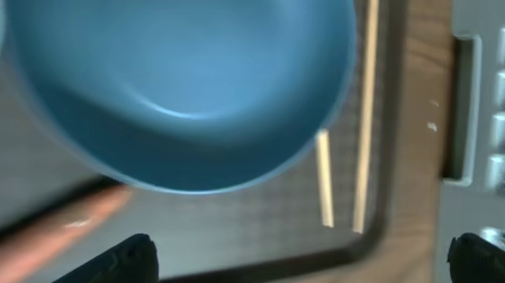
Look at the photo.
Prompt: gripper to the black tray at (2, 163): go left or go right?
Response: left

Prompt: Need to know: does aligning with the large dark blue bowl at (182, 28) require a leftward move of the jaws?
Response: Yes

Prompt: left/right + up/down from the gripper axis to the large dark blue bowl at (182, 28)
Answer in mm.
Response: left by 80 and up by 22

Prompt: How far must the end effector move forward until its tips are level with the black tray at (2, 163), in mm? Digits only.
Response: 104

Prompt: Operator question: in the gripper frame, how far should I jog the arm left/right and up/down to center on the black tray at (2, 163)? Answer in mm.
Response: left by 170 and down by 38

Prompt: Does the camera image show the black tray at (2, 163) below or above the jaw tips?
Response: Above

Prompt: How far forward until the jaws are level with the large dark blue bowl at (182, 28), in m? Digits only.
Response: 0.180

